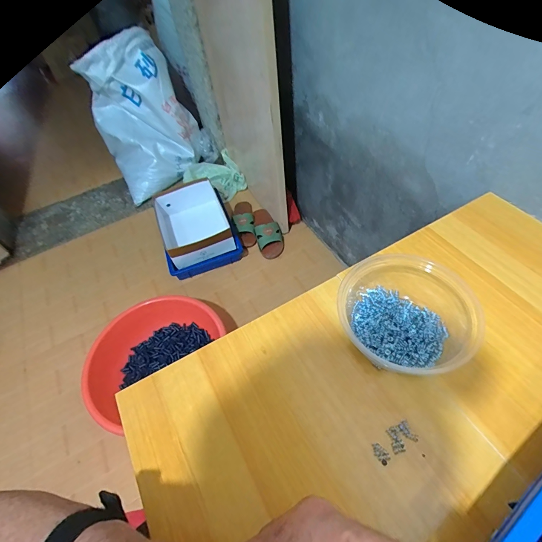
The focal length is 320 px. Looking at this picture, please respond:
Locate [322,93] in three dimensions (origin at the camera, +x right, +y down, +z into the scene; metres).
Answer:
(0.120, -0.416, 0.740)

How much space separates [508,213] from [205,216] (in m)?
0.961

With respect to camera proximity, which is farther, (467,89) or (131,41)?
(131,41)

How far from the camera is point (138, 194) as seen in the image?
1.213 meters

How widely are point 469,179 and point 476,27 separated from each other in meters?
0.206

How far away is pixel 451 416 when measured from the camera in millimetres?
308

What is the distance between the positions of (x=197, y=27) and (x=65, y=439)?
1.220 meters

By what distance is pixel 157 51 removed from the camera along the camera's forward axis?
1.109 m

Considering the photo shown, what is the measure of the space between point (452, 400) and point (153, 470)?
29.7 cm

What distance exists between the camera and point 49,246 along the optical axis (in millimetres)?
1236

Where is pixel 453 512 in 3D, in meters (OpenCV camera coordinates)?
(0.153, 0.202, 0.265)

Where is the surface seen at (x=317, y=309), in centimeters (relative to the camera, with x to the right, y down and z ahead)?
(5.7, 4.7, 39.0)

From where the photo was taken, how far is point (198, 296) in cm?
101.3

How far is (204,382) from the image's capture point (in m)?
0.344

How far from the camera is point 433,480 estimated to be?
0.279 meters

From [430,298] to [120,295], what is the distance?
35.96 inches

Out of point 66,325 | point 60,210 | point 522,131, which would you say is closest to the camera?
point 522,131

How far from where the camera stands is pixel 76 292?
3.234 ft

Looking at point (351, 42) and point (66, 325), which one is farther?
point (66, 325)

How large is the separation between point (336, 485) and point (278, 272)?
2.644 ft

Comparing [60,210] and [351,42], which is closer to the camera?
[351,42]

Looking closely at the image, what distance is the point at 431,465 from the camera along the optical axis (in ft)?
0.937

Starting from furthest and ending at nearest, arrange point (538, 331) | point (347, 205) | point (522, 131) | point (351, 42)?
point (347, 205) > point (351, 42) > point (522, 131) > point (538, 331)
